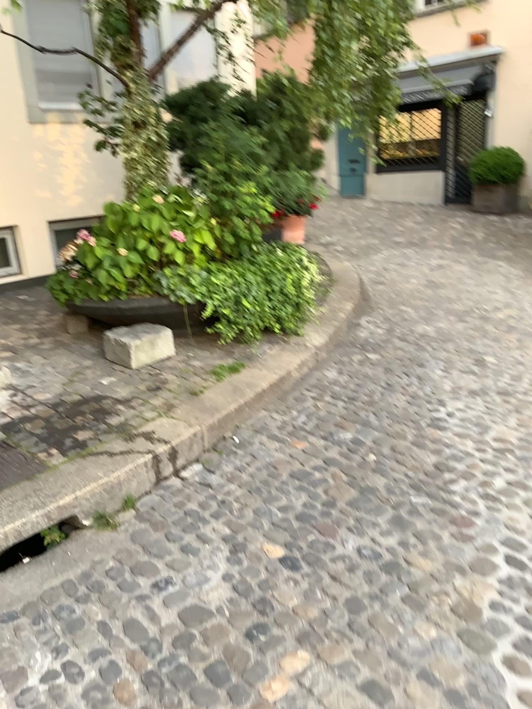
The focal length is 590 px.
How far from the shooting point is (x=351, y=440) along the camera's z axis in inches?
128

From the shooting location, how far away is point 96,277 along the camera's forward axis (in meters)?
4.20

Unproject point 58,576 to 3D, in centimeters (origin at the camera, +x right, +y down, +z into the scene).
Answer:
(-83, 89, 236)

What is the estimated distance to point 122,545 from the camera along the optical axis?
2.52m

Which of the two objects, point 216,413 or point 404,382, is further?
point 404,382

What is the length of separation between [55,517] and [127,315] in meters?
2.39

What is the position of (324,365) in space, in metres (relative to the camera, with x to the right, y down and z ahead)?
(0.42, 0.10, 4.34)

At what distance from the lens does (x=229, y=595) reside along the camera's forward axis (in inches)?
84.6

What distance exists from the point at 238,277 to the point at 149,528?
2160 millimetres

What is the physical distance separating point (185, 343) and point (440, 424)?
2022 mm

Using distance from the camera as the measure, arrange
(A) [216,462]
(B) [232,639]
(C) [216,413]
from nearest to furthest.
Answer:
(B) [232,639] < (A) [216,462] < (C) [216,413]

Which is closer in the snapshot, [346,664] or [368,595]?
[346,664]

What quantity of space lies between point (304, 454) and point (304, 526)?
2.16 feet

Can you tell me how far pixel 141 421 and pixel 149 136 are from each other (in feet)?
8.69

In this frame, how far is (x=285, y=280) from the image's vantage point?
457 cm

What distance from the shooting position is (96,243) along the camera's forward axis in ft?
14.0

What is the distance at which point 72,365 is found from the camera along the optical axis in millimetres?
4207

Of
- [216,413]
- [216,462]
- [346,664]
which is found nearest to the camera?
[346,664]

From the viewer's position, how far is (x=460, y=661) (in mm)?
1808

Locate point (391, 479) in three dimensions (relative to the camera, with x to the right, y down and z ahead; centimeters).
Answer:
(59, 61, 284)

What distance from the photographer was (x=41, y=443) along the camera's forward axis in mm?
3105

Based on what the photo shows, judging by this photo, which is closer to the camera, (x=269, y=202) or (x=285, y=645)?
(x=285, y=645)

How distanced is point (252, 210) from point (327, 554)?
8.79 ft
